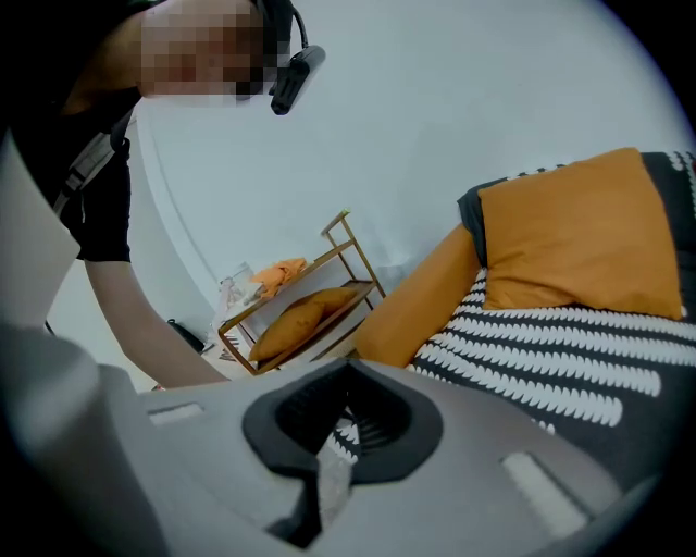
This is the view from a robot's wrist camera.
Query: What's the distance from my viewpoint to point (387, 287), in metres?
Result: 1.090
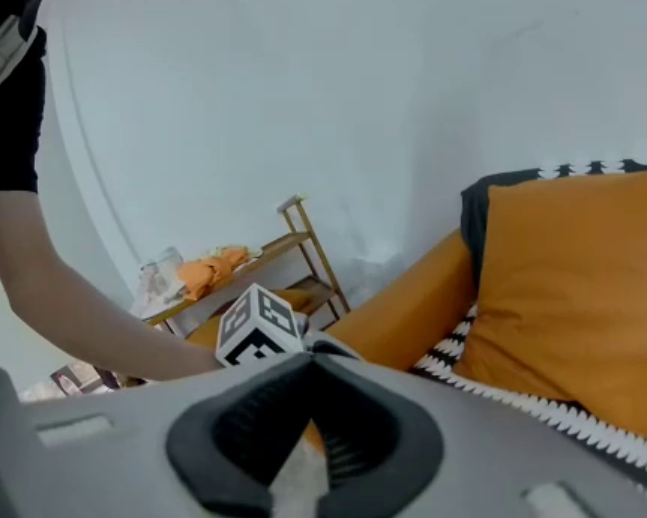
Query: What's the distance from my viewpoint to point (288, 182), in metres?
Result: 1.019
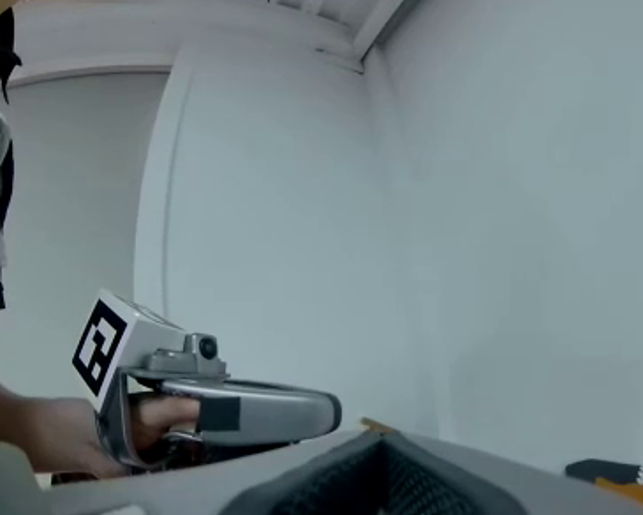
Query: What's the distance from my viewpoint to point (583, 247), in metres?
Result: 0.486
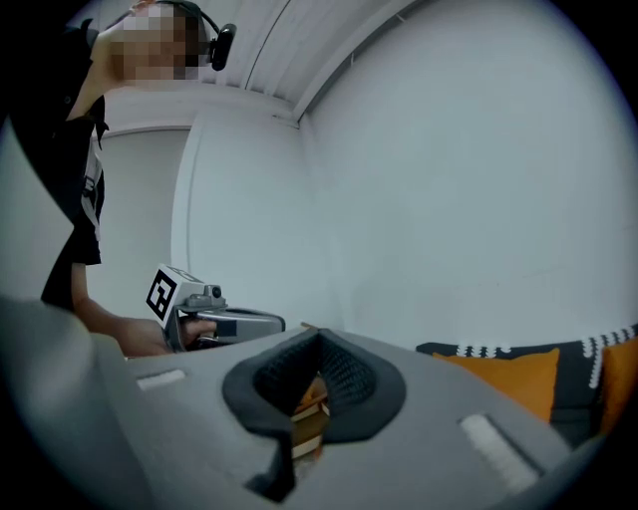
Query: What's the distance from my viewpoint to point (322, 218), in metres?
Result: 1.259
